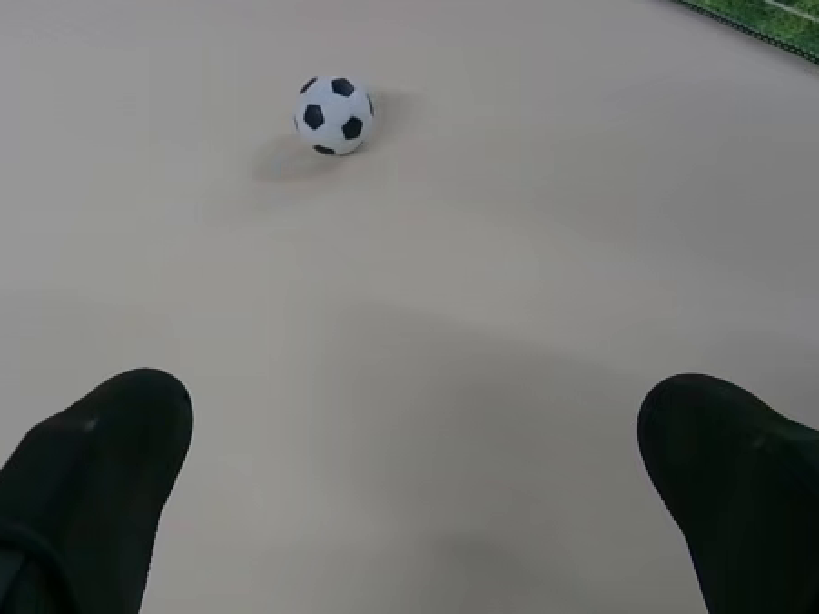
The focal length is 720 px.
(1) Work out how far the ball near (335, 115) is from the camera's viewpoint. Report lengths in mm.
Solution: around 216 millimetres
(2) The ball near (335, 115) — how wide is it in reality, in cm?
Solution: around 2.4 centimetres
